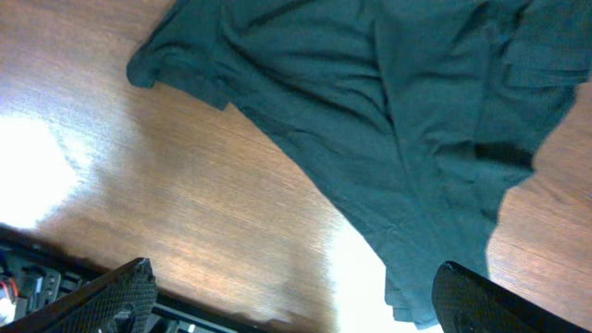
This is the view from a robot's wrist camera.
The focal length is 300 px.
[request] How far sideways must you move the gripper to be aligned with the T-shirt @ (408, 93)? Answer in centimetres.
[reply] right by 13.9 centimetres
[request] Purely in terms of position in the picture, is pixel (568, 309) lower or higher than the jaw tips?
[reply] lower
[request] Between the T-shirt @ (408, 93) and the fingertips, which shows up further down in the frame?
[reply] the fingertips
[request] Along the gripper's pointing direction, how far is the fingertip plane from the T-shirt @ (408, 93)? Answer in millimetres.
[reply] 301 millimetres
